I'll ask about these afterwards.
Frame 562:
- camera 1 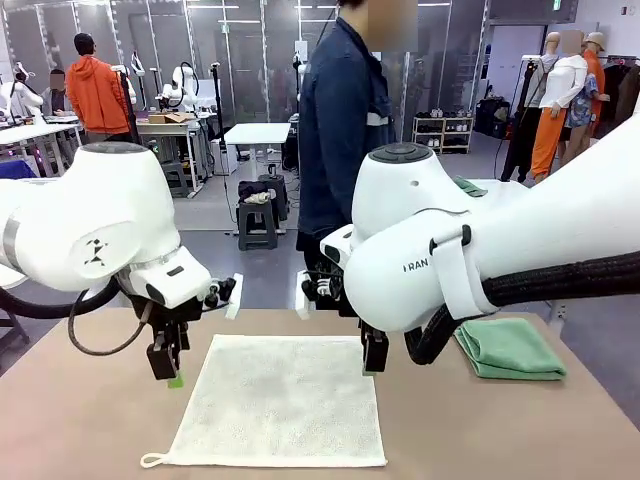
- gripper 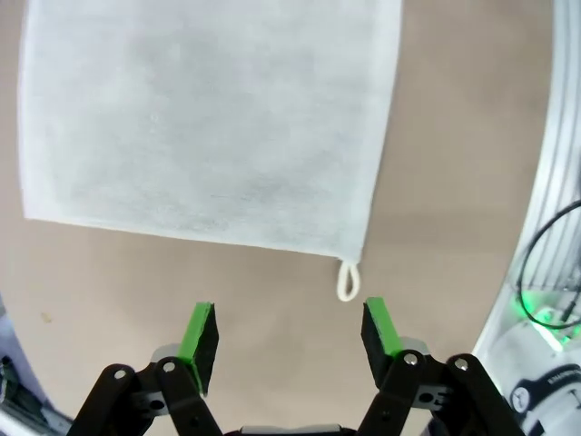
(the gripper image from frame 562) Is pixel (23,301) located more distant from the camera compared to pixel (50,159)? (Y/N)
Y
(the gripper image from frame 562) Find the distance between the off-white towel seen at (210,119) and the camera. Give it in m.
0.228 m
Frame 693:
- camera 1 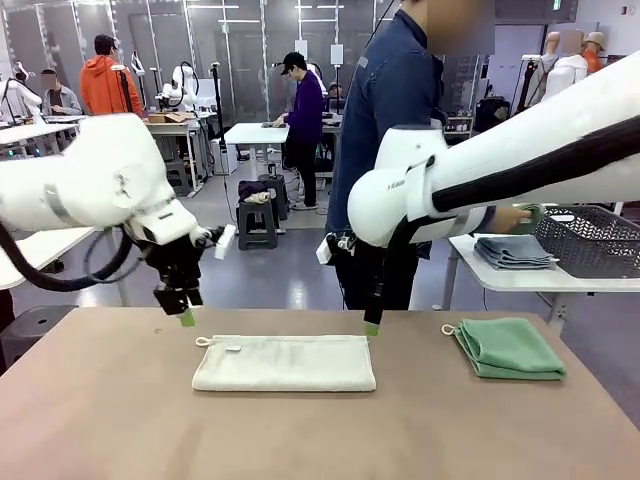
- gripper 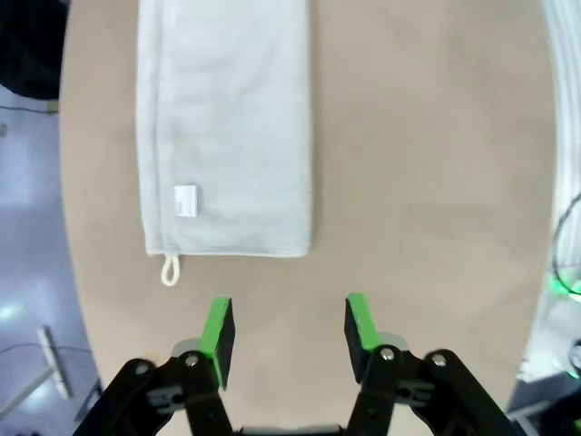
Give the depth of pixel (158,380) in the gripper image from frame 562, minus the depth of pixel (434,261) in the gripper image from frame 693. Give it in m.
-0.234 m
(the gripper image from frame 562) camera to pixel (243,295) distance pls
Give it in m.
0.280 m
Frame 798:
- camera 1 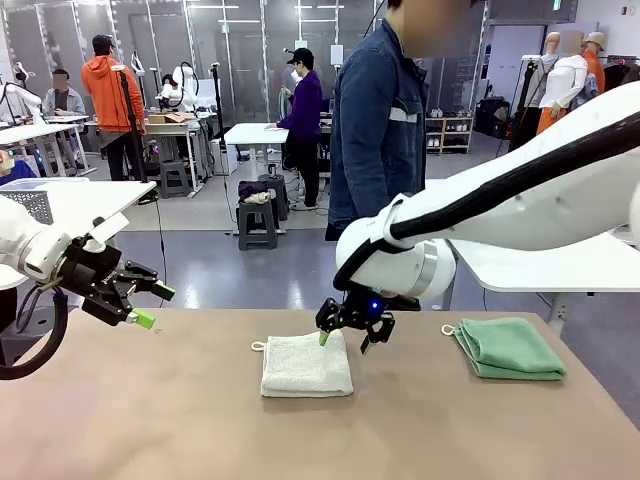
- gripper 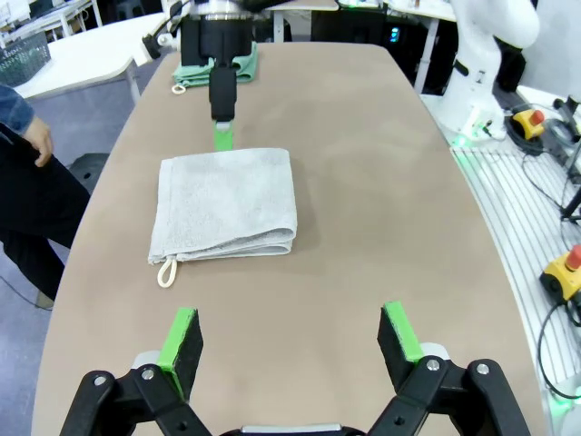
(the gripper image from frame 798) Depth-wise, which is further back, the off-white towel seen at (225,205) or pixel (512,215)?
pixel (512,215)
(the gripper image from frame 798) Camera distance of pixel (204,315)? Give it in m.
0.345 m
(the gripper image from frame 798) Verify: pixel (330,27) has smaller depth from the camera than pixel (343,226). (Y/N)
N
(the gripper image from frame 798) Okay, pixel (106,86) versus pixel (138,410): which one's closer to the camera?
pixel (138,410)
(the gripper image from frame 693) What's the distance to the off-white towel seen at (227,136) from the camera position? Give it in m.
0.312 m
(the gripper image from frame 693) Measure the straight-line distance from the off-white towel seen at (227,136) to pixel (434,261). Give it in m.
0.247 m
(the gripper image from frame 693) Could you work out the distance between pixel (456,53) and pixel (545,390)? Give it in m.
2.032 m
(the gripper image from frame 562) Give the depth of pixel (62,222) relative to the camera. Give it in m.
0.272 m
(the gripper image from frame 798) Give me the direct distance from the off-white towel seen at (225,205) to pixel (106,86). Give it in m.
2.838 m
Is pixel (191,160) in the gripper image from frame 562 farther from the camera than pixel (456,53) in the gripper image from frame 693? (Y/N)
N
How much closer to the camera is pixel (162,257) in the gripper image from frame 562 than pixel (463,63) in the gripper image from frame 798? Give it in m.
0.369 m
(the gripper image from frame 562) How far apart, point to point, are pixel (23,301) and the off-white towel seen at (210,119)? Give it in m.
0.357 m
